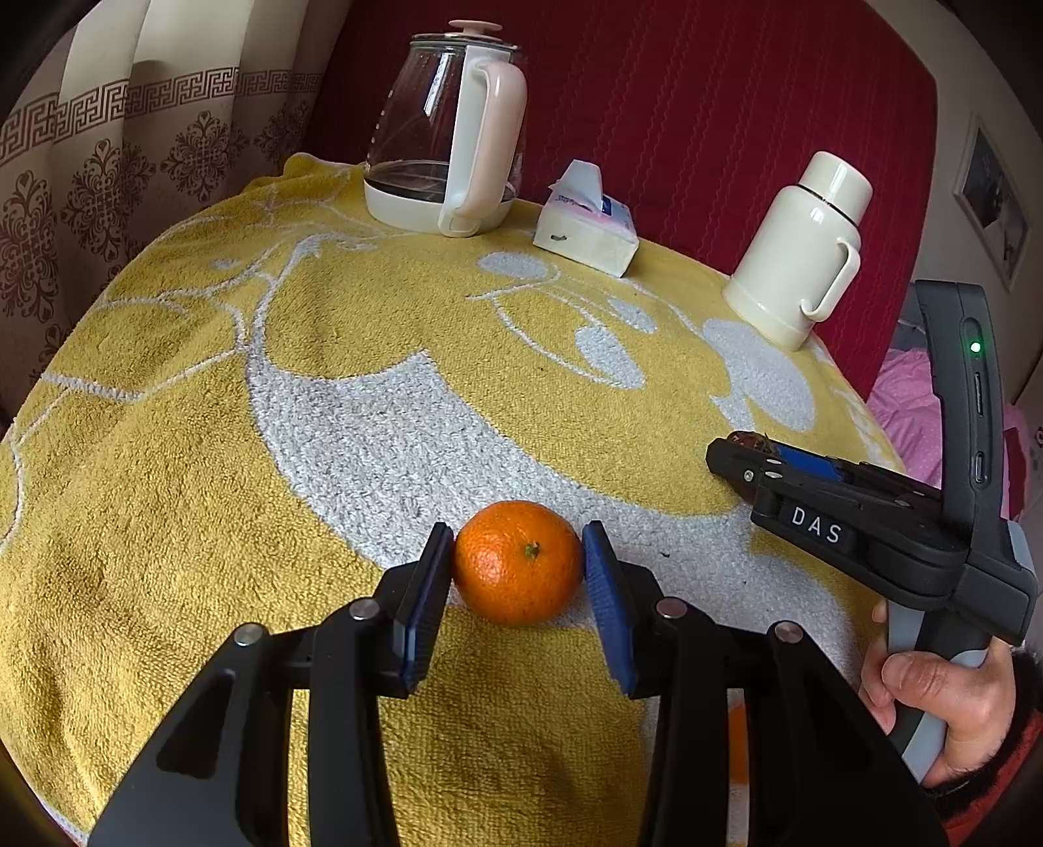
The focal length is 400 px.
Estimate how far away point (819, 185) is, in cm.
28.6
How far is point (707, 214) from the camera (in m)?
0.76
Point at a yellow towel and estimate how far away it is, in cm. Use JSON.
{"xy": [298, 384], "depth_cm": 16.3}
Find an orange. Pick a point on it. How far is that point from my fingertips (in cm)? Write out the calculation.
Where the fingertips would meet: pixel (516, 534), depth ≈ 13.1 cm
Orange: pixel (519, 554), depth ≈ 10.4 cm
Ahead = object depth − fingertip depth = 10.4 − 13.1 = -2.7 cm
Right of the fingertips ≈ 0.1 cm
Down from the fingertips ≈ -0.2 cm
Total distance = √(ahead² + right² + down²) = √((-2.7)² + 0.1² + (-0.2)²) = 2.7 cm
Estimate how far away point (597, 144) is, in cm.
69.6
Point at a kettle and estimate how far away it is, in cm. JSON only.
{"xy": [432, 154], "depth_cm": 28.4}
